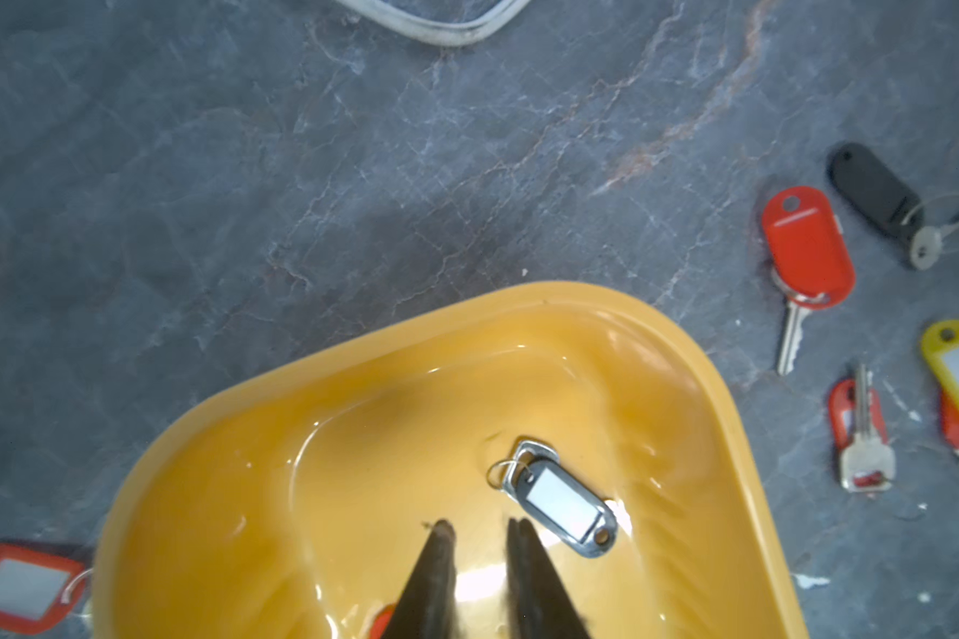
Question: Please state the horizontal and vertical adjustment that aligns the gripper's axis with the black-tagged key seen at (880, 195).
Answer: Right: 7.0 inches, up: 2.5 inches

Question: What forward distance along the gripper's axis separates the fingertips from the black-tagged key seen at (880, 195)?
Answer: 4.2 inches

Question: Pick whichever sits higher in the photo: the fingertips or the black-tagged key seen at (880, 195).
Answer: The black-tagged key seen at (880, 195)

